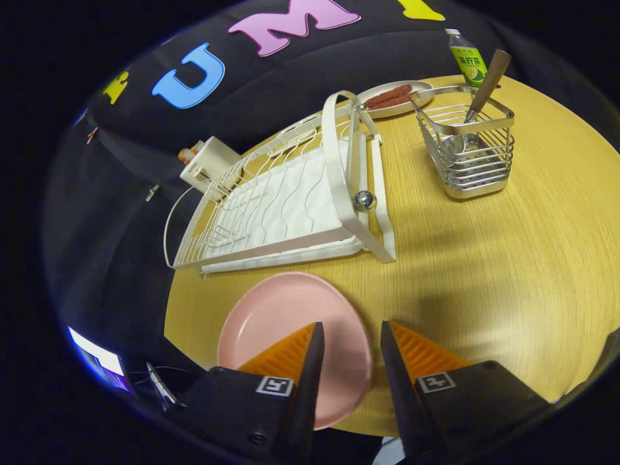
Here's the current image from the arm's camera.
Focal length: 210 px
Query: The white dish rack seen at x=282, y=199 is further than the pink plate seen at x=282, y=316 by how much? Answer in a sentence.
Result: The gap is 13.9cm.
Query: What is the distance between the camera and the wooden table seen at x=514, y=258? Tell me briefly.
Result: Approximately 11.1cm.
Query: Find the depth of the point at x=242, y=333. Tell me briefly.
Result: 24.9cm, roughly.
Query: Measure how much further back the point at x=180, y=218 is relative to the white toaster seen at x=208, y=165. Tell me briefly.
Result: Something like 48.7cm.
Query: Does the point at x=188, y=274 or the point at x=280, y=207 sit farther from the camera? Answer in a sentence.
Result: The farther one is the point at x=188, y=274.
Query: Tell me the distance from the viewpoint to the point at x=179, y=307. Answer in a sentence.
Result: It's 45.4cm away.
